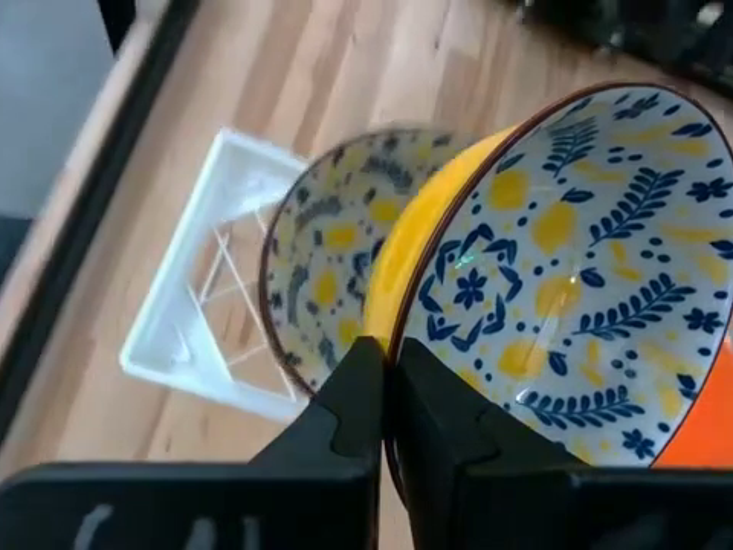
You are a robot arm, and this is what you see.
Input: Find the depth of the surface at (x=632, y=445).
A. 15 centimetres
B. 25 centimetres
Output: A. 15 centimetres
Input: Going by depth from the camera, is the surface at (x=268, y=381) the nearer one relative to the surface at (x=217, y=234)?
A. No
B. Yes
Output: A. No
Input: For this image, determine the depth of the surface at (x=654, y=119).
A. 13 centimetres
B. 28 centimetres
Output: A. 13 centimetres
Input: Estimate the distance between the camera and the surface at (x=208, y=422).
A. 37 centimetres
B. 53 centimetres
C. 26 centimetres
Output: A. 37 centimetres
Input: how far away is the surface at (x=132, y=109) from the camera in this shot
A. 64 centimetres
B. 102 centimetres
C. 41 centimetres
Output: C. 41 centimetres
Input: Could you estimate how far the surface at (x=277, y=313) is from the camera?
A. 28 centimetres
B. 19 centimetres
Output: B. 19 centimetres
